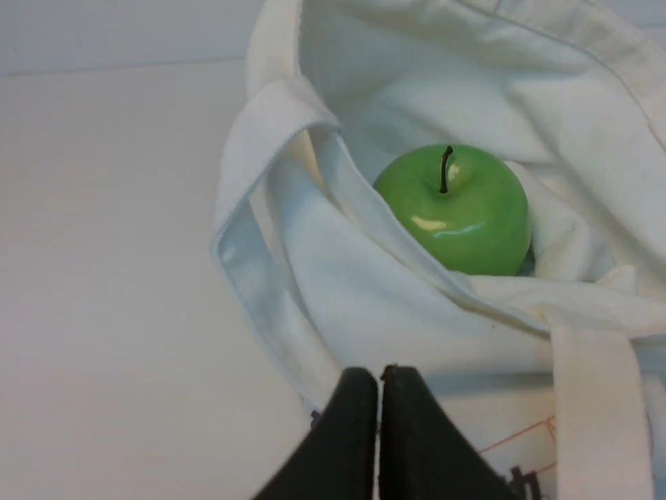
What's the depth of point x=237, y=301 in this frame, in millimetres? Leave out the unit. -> 211
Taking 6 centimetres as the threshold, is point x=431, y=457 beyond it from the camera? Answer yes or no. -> Yes
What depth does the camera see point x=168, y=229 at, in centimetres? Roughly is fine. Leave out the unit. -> 38
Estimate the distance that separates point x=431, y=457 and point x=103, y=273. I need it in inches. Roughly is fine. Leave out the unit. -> 12
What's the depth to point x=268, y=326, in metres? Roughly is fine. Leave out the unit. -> 0.22
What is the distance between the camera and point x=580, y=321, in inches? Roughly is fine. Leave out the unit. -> 8
